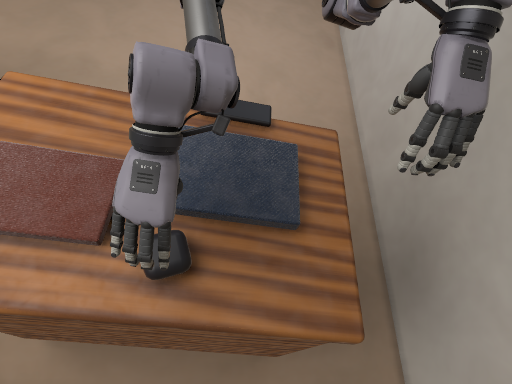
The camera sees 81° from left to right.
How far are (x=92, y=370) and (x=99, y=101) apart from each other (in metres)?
0.984

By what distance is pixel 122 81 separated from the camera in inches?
76.12

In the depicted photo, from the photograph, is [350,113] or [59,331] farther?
[350,113]

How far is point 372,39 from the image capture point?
6.894 feet

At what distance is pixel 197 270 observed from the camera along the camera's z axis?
59.8 centimetres

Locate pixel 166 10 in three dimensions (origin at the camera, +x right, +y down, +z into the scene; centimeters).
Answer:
(-73.6, -149.2, 245.5)

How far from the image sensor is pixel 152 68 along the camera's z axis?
0.323m

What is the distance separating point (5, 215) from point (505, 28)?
1574 mm

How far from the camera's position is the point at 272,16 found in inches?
107.31

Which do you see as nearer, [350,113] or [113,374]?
[113,374]

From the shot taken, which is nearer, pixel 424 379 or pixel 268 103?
pixel 424 379

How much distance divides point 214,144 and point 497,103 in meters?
1.020

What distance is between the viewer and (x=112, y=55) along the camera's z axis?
2.046 metres

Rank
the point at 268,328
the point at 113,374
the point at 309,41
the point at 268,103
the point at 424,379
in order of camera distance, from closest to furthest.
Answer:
the point at 268,328, the point at 113,374, the point at 424,379, the point at 268,103, the point at 309,41

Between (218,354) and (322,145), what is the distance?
0.943 m

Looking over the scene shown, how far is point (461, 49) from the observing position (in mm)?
356

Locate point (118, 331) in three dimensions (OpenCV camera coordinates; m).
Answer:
(-0.332, 0.337, 0.722)

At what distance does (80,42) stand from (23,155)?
1.859 metres

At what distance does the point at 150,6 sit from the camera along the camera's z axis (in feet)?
8.011

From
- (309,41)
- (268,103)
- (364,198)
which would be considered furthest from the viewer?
(309,41)

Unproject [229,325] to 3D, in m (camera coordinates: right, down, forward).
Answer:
(-0.049, 0.249, 0.557)

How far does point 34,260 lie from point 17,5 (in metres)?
2.513

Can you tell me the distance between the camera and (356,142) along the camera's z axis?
6.719 feet
